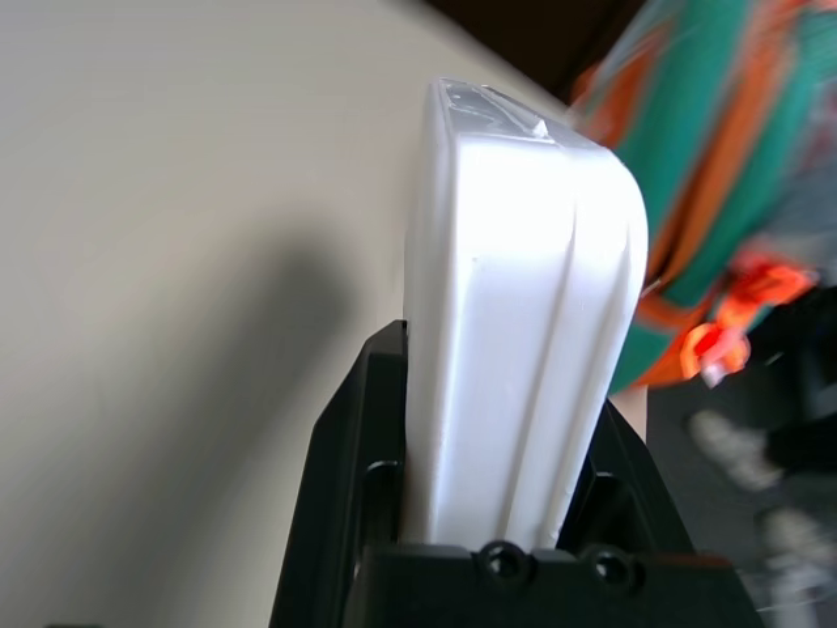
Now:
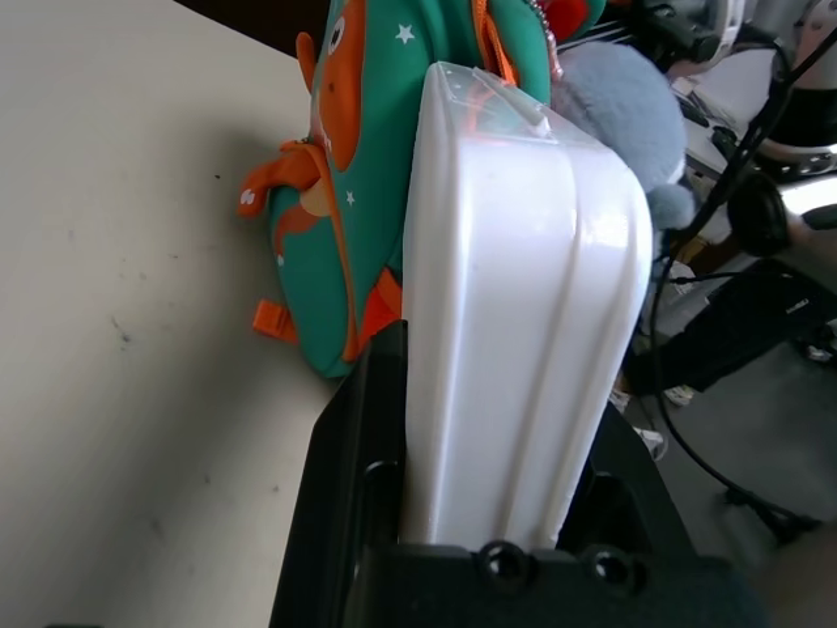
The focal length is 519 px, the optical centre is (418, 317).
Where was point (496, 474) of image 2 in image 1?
moved
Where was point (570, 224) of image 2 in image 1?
moved
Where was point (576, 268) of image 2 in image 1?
moved
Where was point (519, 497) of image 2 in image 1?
moved
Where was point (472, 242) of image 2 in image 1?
moved
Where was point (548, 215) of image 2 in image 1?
moved
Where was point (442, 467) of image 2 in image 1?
moved
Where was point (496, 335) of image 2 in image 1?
moved
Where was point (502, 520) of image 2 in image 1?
moved
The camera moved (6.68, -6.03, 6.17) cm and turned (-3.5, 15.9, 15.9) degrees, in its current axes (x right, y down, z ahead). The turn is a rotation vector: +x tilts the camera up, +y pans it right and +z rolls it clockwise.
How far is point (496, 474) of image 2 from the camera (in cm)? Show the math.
In image 1: it moved, so can't triangulate
Depth: about 8.3 cm
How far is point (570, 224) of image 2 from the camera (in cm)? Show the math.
In image 1: it moved, so can't triangulate
Depth: about 6.9 cm
